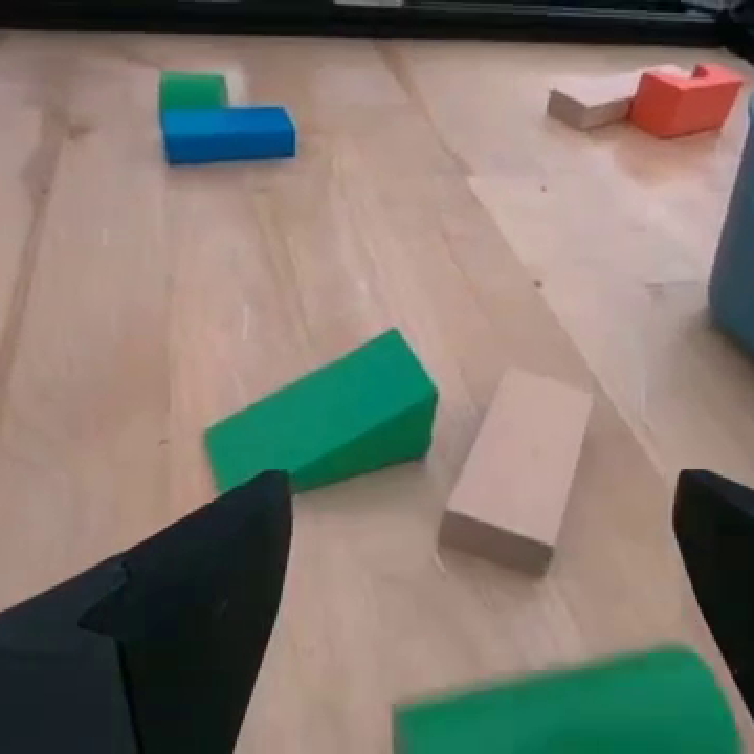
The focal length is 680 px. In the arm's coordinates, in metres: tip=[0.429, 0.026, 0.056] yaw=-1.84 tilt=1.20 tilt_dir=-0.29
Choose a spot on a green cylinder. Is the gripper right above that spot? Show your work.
Green cylinder: pixel (568, 708)
Going straight down, the gripper lands at: (445, 673)
Offset right in the image ≈ 0.020 m
Offset up in the image ≈ -0.017 m
Image right, in the arm's axes = (cos(yaw), sin(yaw)) = (cos(-1.84), sin(-1.84)) = (-0.266, -0.964)
Image up, in the arm's axes = (-sin(yaw), cos(yaw)) = (0.964, -0.266)
Move = offset right × image right + offset up × image up = 0.020 × (-0.266, -0.964) + (-0.017) × (0.964, -0.266) = (-0.022, -0.015) m
Goal = tip + move = (0.429, 0.026) + (-0.022, -0.015) = (0.407, 0.011) m
Distance to move = √((-0.022)² + (-0.015)²) = 0.027 m
Lined up (within 0.02 m)? 0.027 ≥ 0.02, so no
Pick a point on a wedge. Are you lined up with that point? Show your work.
Wedge: pixel (319, 438)
Going straight down, the gripper lands at: (445, 673)
Offset right in the image ≈ -0.034 m
Offset up in the image ≈ 0.056 m
Image right, in the arm's axes = (cos(yaw), sin(yaw)) = (cos(-1.84), sin(-1.84)) = (-0.266, -0.964)
Image up, in the arm's axes = (-sin(yaw), cos(yaw)) = (0.964, -0.266)
Move = offset right × image right + offset up × image up = -0.034 × (-0.266, -0.964) + 0.056 × (0.964, -0.266) = (0.063, 0.018) m
Goal = tip + move = (0.429, 0.026) + (0.063, 0.018) = (0.492, 0.044) m
Distance to move = √(0.063² + 0.018²) = 0.066 m
Lined up (within 0.02 m)? 0.066 ≥ 0.02, so no
